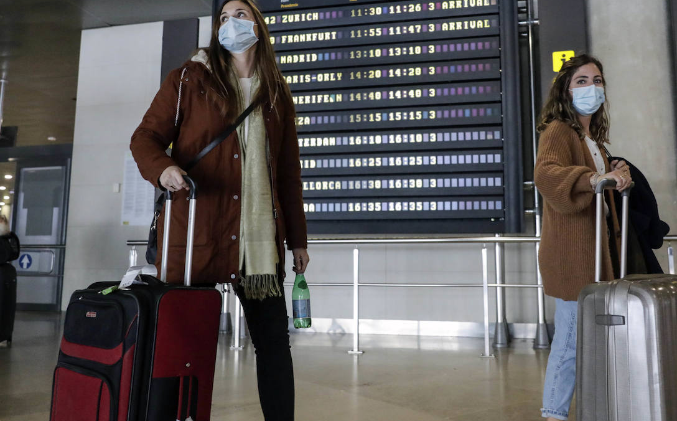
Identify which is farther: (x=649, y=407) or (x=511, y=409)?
(x=511, y=409)

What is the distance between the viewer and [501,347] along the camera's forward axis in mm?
4650

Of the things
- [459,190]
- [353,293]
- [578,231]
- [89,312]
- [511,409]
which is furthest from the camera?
[353,293]

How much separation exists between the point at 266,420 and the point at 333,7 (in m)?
3.94

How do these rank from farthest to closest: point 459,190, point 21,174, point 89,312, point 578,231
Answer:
1. point 21,174
2. point 459,190
3. point 578,231
4. point 89,312

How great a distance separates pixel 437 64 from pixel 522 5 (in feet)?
4.48

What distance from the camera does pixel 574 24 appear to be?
482 cm

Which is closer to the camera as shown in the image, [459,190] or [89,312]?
[89,312]

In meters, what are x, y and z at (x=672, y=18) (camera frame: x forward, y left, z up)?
(4.74, -2.68, 1.53)

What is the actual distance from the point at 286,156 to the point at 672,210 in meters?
3.83

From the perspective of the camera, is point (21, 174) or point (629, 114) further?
point (21, 174)

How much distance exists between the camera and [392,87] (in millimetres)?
4689

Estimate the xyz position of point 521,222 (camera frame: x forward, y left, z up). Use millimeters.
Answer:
(4386, -1373, -92)

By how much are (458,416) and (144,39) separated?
547cm

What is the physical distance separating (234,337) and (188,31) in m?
2.80

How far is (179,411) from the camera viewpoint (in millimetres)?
1383

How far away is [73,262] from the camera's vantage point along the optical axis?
6.23 meters

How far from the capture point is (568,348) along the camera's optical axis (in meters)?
2.04

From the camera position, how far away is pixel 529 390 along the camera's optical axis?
3.05m

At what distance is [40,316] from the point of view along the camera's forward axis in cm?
691

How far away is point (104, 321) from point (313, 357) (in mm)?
2816

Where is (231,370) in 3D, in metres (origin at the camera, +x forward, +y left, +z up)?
(3.52, 0.66, -0.98)

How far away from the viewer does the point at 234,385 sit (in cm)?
309
